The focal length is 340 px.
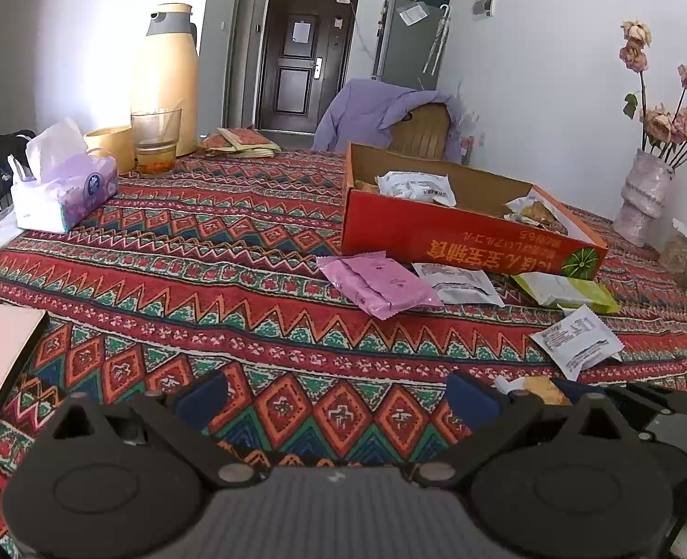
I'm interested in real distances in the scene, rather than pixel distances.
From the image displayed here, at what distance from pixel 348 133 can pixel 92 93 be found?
2604mm

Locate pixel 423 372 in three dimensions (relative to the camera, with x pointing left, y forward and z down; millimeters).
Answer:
(-56, 231, 65)

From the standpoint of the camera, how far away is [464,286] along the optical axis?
0.305 metres

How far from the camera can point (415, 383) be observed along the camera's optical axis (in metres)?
0.221

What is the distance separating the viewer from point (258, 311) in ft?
0.845

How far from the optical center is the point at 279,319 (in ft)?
0.837

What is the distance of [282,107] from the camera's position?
169.16 inches

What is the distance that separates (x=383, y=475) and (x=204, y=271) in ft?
0.887

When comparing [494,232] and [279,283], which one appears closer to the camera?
[279,283]

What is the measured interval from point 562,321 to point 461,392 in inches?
8.90

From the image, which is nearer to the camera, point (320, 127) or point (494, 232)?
point (494, 232)

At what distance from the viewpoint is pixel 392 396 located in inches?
8.19

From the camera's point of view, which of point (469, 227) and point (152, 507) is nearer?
point (152, 507)

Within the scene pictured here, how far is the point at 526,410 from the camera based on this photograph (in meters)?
0.080

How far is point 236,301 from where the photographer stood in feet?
0.854

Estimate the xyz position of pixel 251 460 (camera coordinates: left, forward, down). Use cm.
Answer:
(4.8, 15.8, 9.4)

